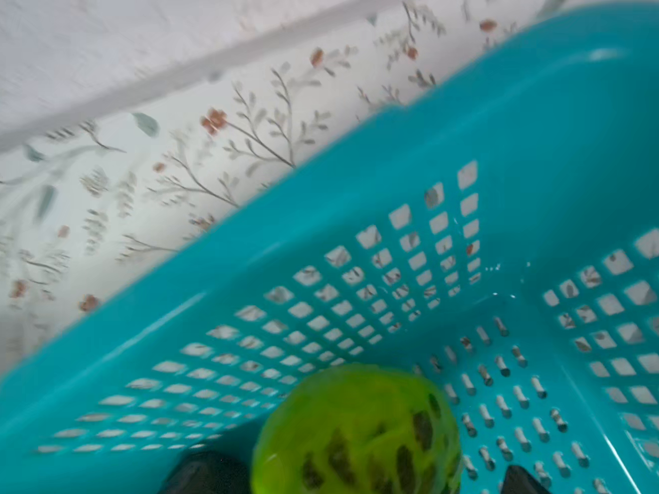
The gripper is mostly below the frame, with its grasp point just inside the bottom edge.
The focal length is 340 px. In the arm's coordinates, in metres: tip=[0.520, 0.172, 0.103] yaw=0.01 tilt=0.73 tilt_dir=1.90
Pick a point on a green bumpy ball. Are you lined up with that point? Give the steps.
Green bumpy ball: pixel (355, 470)
Going straight down, the gripper lands at: (358, 478)
Error right in the image ~ -0.001 m
Error up in the image ~ 0.002 m
Image right, in the arm's axes = (cos(yaw), sin(yaw)) = (cos(0.01), sin(0.01)) = (1.000, 0.010)
Image up, in the arm's axes = (-sin(yaw), cos(yaw)) = (-0.010, 1.000)
Move = error right * image right + error up * image up = -0.001 * (1.000, 0.010) + 0.002 * (-0.010, 1.000) = (-0.001, 0.002) m
New position = tip + move = (0.520, 0.172) + (-0.001, 0.002) = (0.519, 0.174) m
Distance to move = sqrt((-0.001)**2 + 0.002**2) = 0.002 m
Lined up (within 0.02 m)? 0.002 < 0.02, so yes
